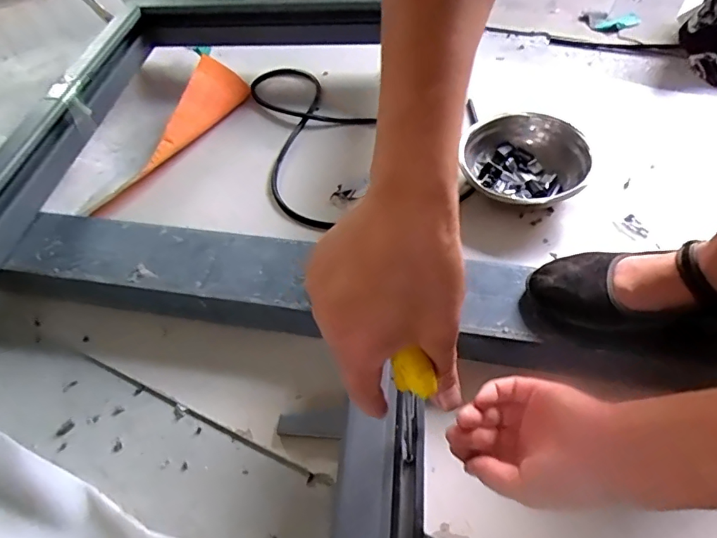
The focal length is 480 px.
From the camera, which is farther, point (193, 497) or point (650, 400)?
point (193, 497)

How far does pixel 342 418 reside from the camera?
49.5cm

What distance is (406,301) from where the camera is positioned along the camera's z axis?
23.2 cm

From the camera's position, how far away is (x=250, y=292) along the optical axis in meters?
0.548

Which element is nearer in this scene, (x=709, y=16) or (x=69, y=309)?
(x=709, y=16)

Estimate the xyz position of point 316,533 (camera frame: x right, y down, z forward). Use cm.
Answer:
(-3.9, 24.4, 44.7)

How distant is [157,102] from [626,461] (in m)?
0.927

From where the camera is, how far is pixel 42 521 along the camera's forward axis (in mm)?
459

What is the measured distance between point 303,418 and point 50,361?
1.062ft

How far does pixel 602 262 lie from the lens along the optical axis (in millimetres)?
503

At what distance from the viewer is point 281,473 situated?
48.3cm

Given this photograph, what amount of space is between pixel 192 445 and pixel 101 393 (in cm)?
13.3

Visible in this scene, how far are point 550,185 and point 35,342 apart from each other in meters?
0.714

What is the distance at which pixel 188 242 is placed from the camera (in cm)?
60.6

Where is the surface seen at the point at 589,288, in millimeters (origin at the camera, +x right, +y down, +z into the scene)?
(227, 19, 476)

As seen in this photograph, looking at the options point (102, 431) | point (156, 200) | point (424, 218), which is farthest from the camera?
point (156, 200)

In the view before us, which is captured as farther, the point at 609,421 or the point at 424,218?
the point at 609,421

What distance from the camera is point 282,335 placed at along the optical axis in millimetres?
565

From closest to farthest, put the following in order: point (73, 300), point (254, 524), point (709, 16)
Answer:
point (709, 16), point (254, 524), point (73, 300)

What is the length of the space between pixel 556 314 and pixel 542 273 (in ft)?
0.152

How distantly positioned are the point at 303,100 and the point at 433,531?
28.41 inches

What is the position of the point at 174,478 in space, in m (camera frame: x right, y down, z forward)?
(-0.184, 0.211, 0.485)

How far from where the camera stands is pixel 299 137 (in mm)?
822
